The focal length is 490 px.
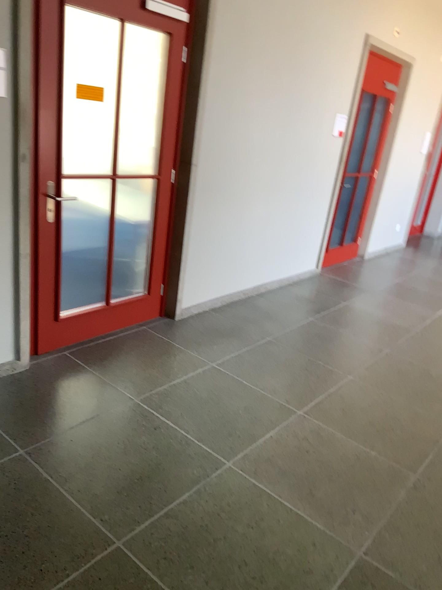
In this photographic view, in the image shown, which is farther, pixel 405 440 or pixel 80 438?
pixel 405 440

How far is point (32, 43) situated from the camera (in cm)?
240

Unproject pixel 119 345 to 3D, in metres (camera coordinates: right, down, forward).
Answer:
(-0.68, 0.39, 3.33)

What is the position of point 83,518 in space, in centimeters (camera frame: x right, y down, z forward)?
(-54, 90, 192)

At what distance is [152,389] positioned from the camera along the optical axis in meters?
2.88

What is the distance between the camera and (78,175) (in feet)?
9.30

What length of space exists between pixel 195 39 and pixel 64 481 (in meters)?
2.76

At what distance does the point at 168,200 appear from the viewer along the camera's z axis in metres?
3.52

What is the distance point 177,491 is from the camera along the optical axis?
215 cm

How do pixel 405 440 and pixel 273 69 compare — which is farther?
pixel 273 69

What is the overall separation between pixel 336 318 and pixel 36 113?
115 inches

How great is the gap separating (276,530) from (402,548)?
53 cm

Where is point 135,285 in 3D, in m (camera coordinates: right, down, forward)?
(-0.61, -0.02, 3.54)

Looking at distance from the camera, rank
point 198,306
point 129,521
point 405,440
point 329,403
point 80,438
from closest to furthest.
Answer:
1. point 129,521
2. point 80,438
3. point 405,440
4. point 329,403
5. point 198,306

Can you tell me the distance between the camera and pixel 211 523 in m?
2.01

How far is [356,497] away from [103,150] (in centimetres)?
234

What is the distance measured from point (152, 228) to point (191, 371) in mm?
1086

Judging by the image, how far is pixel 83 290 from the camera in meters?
3.15

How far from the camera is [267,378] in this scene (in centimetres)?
319

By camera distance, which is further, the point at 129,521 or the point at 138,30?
the point at 138,30

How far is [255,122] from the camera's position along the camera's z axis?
3.94m

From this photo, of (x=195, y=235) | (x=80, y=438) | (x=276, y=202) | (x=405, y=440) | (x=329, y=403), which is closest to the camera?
(x=80, y=438)

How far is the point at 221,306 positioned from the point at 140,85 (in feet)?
6.31
